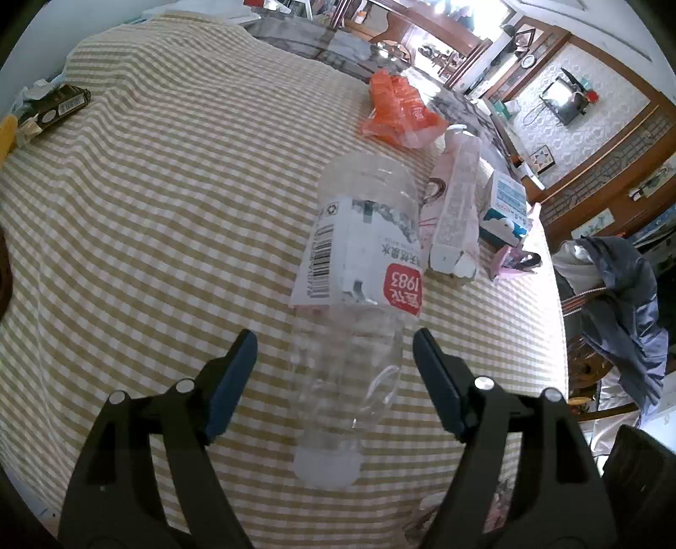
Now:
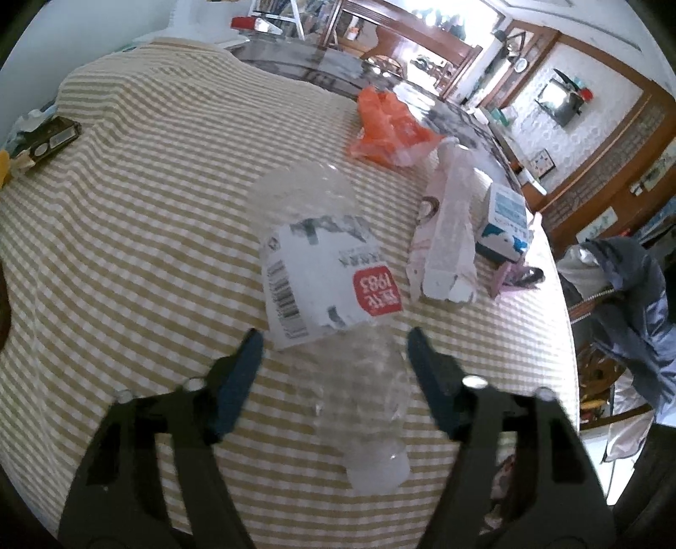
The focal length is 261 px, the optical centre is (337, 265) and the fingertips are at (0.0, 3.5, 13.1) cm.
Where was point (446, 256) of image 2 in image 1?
[453, 233]
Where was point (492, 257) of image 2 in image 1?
[491, 241]
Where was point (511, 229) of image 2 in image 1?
[512, 215]
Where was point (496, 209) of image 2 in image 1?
[498, 196]
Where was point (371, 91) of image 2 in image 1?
[383, 74]
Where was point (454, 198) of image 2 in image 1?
[461, 180]
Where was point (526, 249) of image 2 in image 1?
[525, 235]
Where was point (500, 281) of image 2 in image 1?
[499, 263]
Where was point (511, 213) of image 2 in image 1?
[512, 200]
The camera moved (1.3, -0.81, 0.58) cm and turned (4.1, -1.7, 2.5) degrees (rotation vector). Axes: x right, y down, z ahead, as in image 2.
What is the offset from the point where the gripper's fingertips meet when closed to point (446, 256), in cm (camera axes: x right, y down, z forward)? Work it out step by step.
In image 1: (453, 233)
Lens distortion: too large to triangulate
Depth by eye ≈ 15.9 cm
Right of the camera ≈ 7.1 cm
Down from the camera ≈ -0.6 cm
From the fingertips = (right, down, depth) - fingertips = (7.1, -0.6, 15.9) - (0.0, 3.5, 13.1) = (7.1, -4.1, 2.8) cm
Between the fingers? no
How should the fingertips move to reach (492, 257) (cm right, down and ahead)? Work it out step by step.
In image 1: (491, 241)
Lens distortion: too large to triangulate
Depth by eye ≈ 23.9 cm
Right of the camera ≈ 16.2 cm
Down from the camera ≈ -0.8 cm
From the fingertips = (right, down, depth) - fingertips = (16.2, -0.8, 23.9) - (0.0, 3.5, 13.1) = (16.2, -4.3, 10.8) cm
Between the fingers? no
